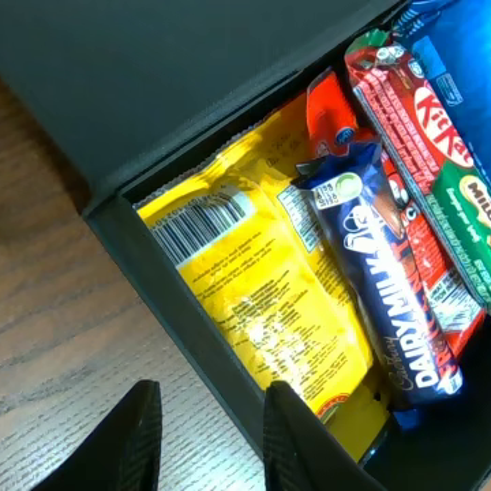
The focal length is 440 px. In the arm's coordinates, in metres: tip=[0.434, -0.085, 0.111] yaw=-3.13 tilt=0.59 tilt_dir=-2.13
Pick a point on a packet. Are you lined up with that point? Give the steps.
Packet: pixel (456, 33)
Going straight down, the gripper lands at: (119, 324)
Gap right in the picture ≈ 0.121 m
Gap up in the picture ≈ 0.124 m
Picture right, in the arm's axes = (cos(yaw), sin(yaw)) = (cos(-3.13), sin(-3.13)) = (-1.000, -0.012)
Picture up, in the arm's axes = (-sin(yaw), cos(yaw)) = (0.012, -1.000)
Move = gap right × picture right + gap up × picture up = 0.121 × (-1.000, -0.012) + 0.124 × (0.012, -1.000) = (-0.120, -0.125) m
New position = tip + move = (0.434, -0.085) + (-0.120, -0.125) = (0.314, -0.210) m
Length of the move = √((-0.120)² + (-0.125)²) = 0.173 m
Lined up (within 0.02 m)? 0.173 ≥ 0.02, so no
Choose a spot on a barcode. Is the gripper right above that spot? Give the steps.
Barcode: pixel (198, 224)
Going straight down, the gripper lands at: (119, 324)
Gap right in the picture ≈ 0.024 m
Gap up in the picture ≈ 0.045 m
Picture right, in the arm's axes = (cos(yaw), sin(yaw)) = (cos(-3.13), sin(-3.13)) = (-1.000, -0.012)
Picture up, in the arm's axes = (-sin(yaw), cos(yaw)) = (0.012, -1.000)
Move = gap right × picture right + gap up × picture up = 0.024 × (-1.000, -0.012) + 0.045 × (0.012, -1.000) = (-0.023, -0.045) m
New position = tip + move = (0.434, -0.085) + (-0.023, -0.045) = (0.411, -0.130) m
Length of the move = √((-0.023)² + (-0.045)²) = 0.051 m
Lined up (within 0.02 m)? 0.051 ≥ 0.02, so no
